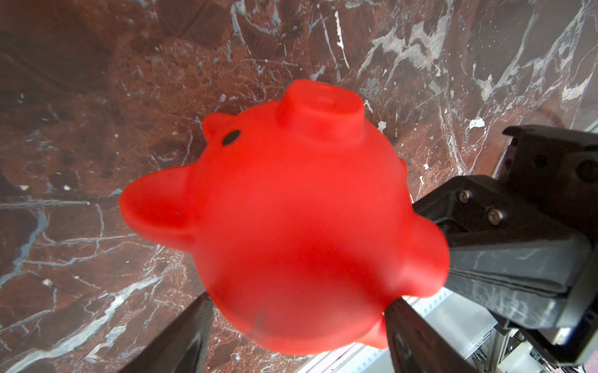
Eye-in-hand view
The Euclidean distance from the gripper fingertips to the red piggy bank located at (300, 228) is 4.7 centimeters.
